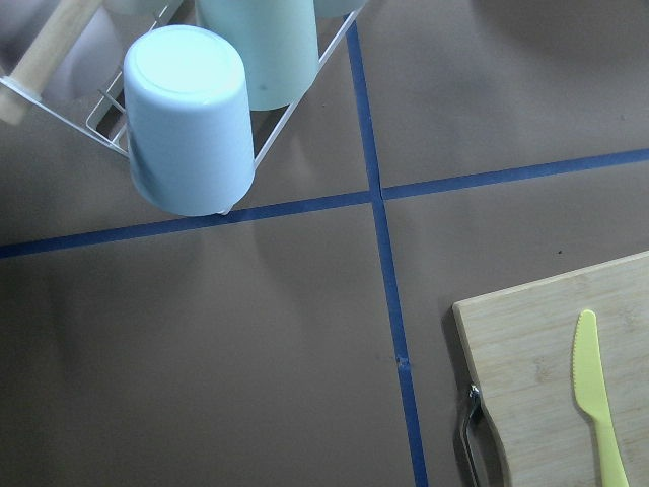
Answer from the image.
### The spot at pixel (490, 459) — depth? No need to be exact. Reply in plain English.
From the lens, the spot at pixel (490, 459) is about 36 centimeters away.

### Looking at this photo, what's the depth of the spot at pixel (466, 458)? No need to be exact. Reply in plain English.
The distance from the camera to the spot at pixel (466, 458) is 36 centimeters.

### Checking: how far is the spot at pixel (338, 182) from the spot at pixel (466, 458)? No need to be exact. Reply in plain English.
The spot at pixel (338, 182) and the spot at pixel (466, 458) sit about 24 centimeters from each other.

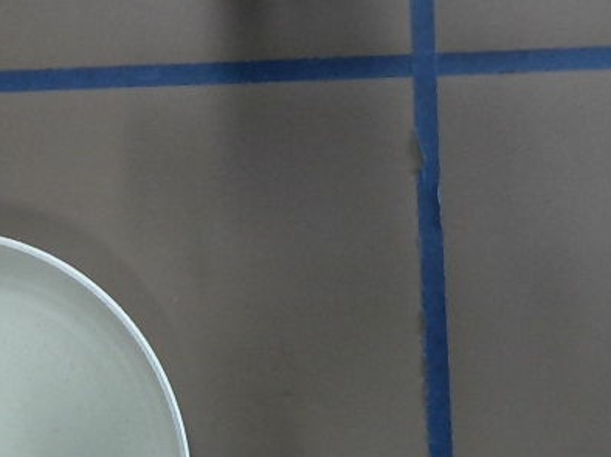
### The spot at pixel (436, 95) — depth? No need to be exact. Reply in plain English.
From the lens, the spot at pixel (436, 95) is about 31 centimeters away.

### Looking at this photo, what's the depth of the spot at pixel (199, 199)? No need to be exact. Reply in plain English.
The distance from the camera to the spot at pixel (199, 199) is 31 centimeters.

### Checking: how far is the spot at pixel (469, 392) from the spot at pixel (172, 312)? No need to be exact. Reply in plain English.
The spot at pixel (469, 392) and the spot at pixel (172, 312) sit about 13 centimeters from each other.

